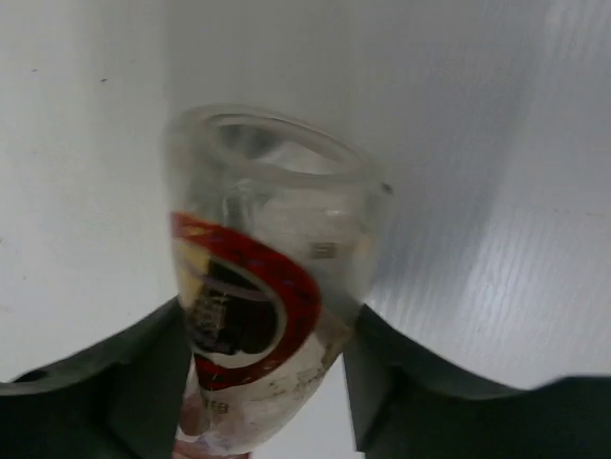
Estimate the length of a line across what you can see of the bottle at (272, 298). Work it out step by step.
True size ≈ 10.3 cm
Edge pixels: (271, 436), (275, 114)
Size in pixels = √((275 − 271)² + (436 − 114)²) = 322 px
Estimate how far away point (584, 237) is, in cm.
13.3
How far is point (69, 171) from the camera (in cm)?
15.1
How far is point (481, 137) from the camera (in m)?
0.12
